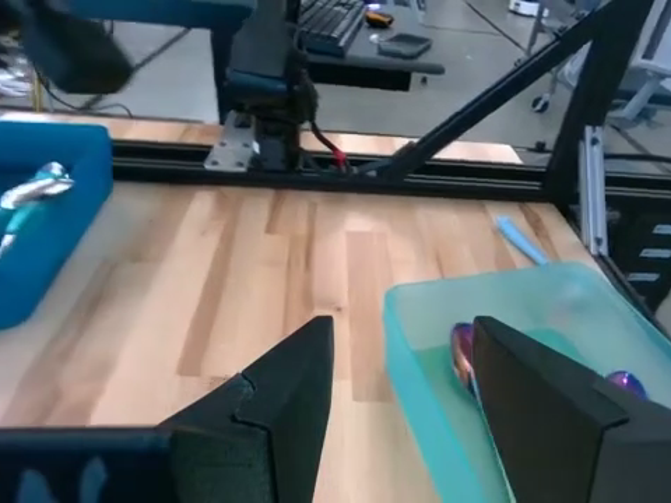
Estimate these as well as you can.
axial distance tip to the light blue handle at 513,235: 15 inches
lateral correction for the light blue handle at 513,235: Right
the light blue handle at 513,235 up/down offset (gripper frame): Down by 4 inches
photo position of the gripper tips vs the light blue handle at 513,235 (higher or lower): Lower
